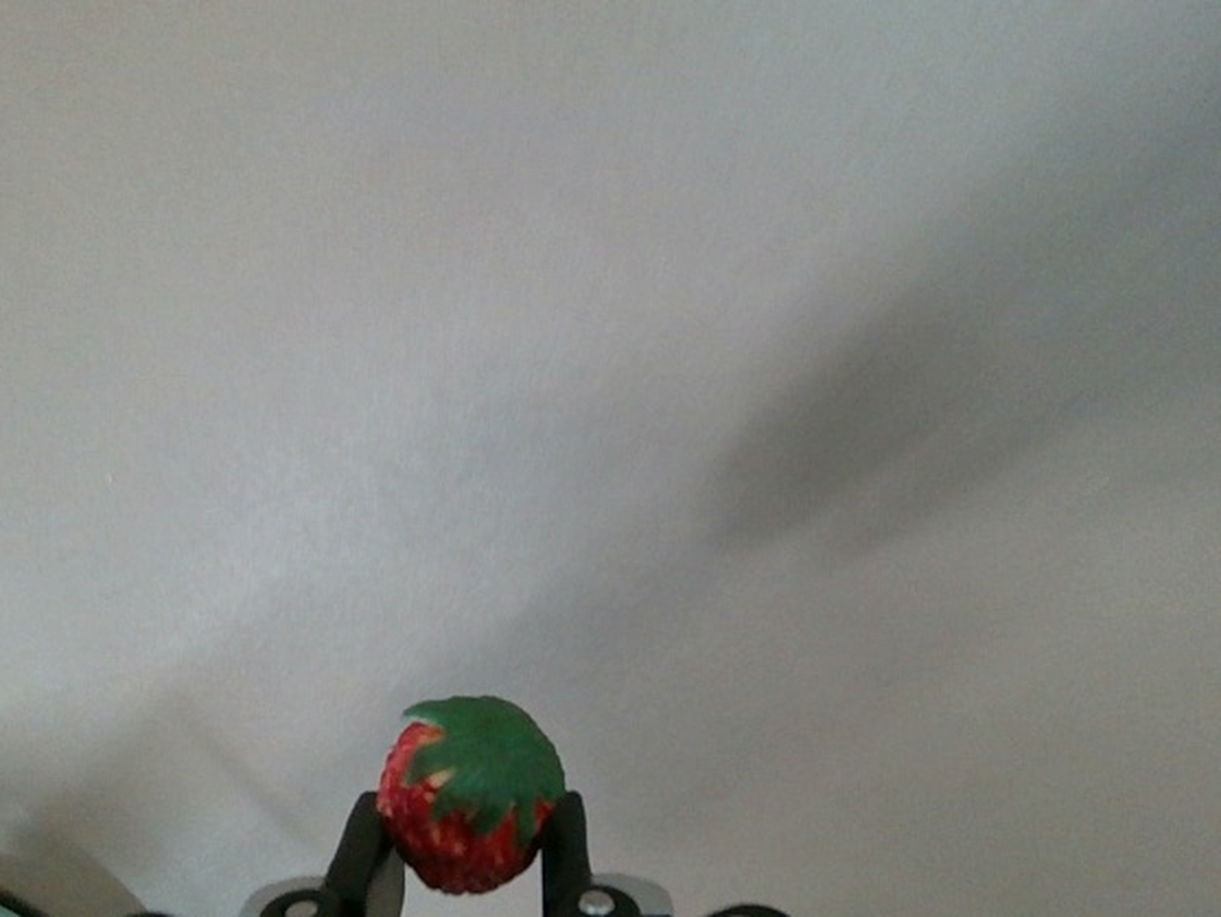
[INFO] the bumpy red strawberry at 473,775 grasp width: 2.8 cm.
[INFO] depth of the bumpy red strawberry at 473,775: 14.0 cm.
